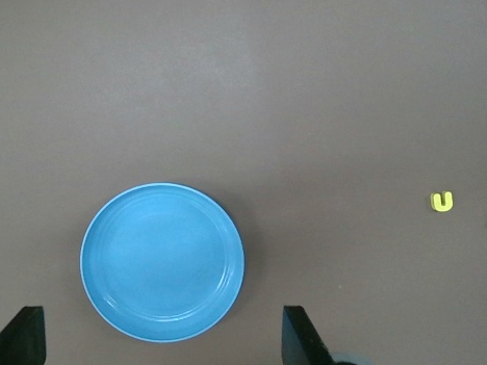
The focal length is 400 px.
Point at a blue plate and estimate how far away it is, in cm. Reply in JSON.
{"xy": [162, 261], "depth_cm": 50.5}
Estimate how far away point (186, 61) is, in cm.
49.2
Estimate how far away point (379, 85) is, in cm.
49.5
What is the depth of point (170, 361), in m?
0.523
